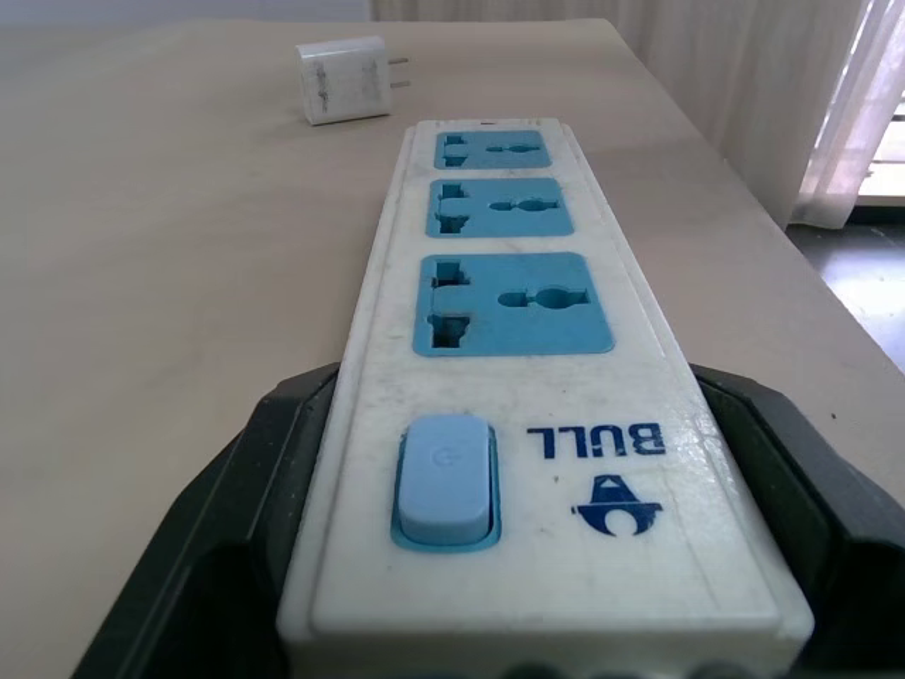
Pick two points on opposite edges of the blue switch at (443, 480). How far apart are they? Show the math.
Real size ≈ 1.2 cm
Edge pixels: (398, 480), (494, 480)
Size in pixels = 494 - 398 = 96 px
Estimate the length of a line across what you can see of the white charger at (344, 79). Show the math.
Real size ≈ 4.4 cm
Edge pixels: (301, 85), (390, 74)
Size in pixels = sqrt((390 - 301)^2 + (85 - 74)^2) = 90 px
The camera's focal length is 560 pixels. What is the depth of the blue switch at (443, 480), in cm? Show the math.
Distance = focal length * real size / size in pixels = 560 * 1.2 / 96 = 7.0 cm
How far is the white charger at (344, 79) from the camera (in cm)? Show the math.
Distance = focal length * real size / size in pixels = 560 * 4.4 / 90 = 27.4 cm
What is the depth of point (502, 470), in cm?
7.2
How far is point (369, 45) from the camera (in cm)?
26.8
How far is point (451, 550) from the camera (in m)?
0.063
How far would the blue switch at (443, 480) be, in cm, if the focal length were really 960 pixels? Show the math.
Distance = focal length * real size / size in pixels = 960 * 1.2 / 96 = 12.0 cm
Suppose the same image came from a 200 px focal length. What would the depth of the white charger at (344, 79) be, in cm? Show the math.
Distance = focal length * real size / size in pixels = 200 * 4.4 / 90 = 9.8 cm
